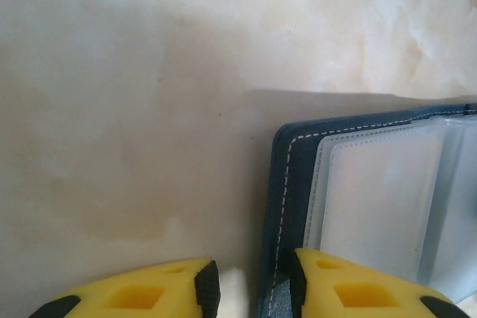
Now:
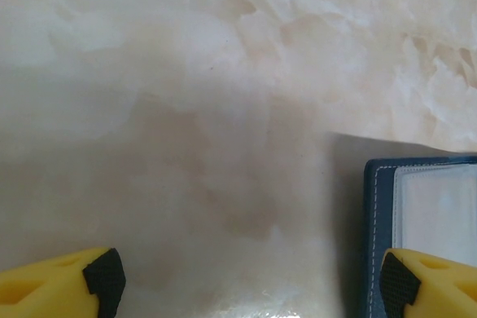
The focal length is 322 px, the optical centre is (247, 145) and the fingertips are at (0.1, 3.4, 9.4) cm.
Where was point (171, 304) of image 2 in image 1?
out of view
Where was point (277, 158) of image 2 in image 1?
[176, 121]
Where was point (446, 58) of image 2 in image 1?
out of view
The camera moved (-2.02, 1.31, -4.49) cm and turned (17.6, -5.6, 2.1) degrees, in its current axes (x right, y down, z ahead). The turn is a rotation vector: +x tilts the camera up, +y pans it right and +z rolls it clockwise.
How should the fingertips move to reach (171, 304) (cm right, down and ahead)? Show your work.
Match in image 1: out of view, so can't triangulate
Estimated depth ≈ 10.1 cm
Right of the camera = (x − centre x) × depth / focal length = (171 − 247) × 10.1 / 322 = -2.4 cm
Down from the camera = (y − centre y) × depth / focal length = (304 − 145) × 10.1 / 322 = 5.0 cm
From the fingertips = (right, down, depth) − fingertips = (-2.4, 5.0, 10.1) − (0.1, 3.4, 9.4) = (-2.5, 1.6, 0.7) cm
Between the fingers? maybe
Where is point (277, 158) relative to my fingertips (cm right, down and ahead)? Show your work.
Match in image 1: (176, 121)
Lens distortion: small
Without the rotation = (176, 121) rotated by (-17.6, 5.6, -2.1) degrees = (208, 223)
Disparity in x = 208 − 277 = -69 px
Pixels from centre = 208 − 247 = -39 px
Depth = (focal length × move right − pixels from centre × move ahead) / disparity = (322 × (-2.02) − (-39) × (-4.49)) / (-69) = (-650.44 − 175.11) / (-69) = -825.55 / (-69) = 12.0 cm
Right of the camera = (x − centre x) × depth / focal length = (277 − 247) × 12.0 / 322 = 1.1 cm
Down from the camera = (y − centre y) × depth / focal length = (158 − 145) × 12.0 / 322 = 0.5 cm
From the fingertips = (right, down, depth) − fingertips = (1.1, 0.5, 12.0) − (0.1, 3.4, 9.4) = (1.0, -2.9, 2.6) cm
Between the fingers? no
